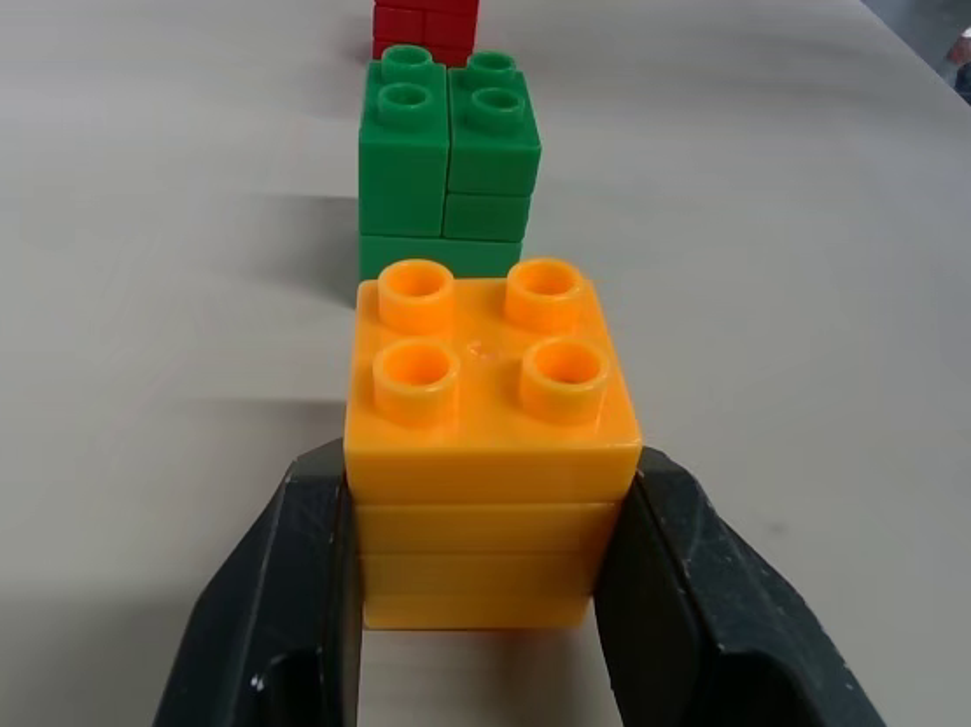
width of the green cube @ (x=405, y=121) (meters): 0.015
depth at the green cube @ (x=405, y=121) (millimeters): 117
